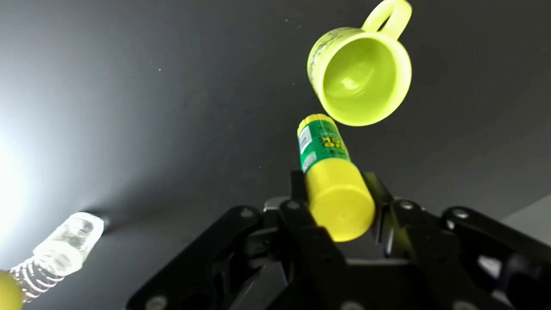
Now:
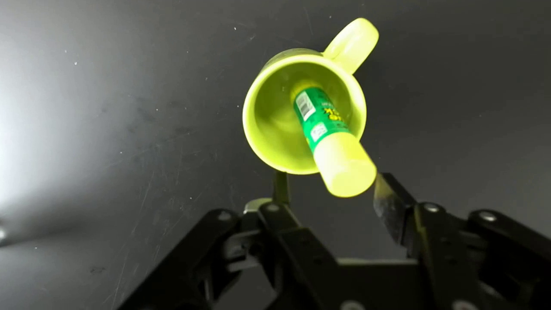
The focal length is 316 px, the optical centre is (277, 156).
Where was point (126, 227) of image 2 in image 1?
[209, 200]
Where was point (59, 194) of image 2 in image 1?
[151, 181]
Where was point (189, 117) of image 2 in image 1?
[254, 100]
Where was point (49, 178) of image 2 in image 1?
[143, 169]
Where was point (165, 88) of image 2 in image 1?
[232, 78]
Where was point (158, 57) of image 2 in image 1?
[225, 53]
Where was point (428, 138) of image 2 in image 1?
[451, 86]
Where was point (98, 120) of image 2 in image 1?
[180, 114]
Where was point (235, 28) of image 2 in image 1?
[286, 20]
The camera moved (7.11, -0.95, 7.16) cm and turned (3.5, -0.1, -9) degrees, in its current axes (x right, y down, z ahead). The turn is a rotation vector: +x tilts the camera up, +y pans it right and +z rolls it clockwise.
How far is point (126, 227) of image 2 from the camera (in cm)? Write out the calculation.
Match in image 1: (209, 200)
Lens distortion: small
With the camera's turn undone = (209, 200) rotated by (-3.5, 0.1, 9) degrees = (201, 208)
Shift in x = 201 - 126 = 75 px
Pixels from centre = 201 - 277 = -76 px
Depth = (focal length · move right - pixels from centre · move ahead) / shift = (316 · 7.11 - (-76) · 7.16) / 75 = (2246.76 - (-544.16)) / 75 = 2790.92 / 75 = 37.2 cm
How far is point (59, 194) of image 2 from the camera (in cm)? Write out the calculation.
Match in image 1: (151, 181)
Lens distortion: small
With the camera's turn undone = (151, 181) rotated by (-3.5, 0.1, 9) degrees = (147, 180)
Shift in x = 147 - 59 = 88 px
Pixels from centre = 147 - 277 = -130 px
Depth = (focal length · move right - pixels from centre · move ahead) / shift = (316 · 7.11 - (-130) · 7.16) / 88 = (2246.76 - (-930.8)) / 88 = 3177.56 / 88 = 36.1 cm
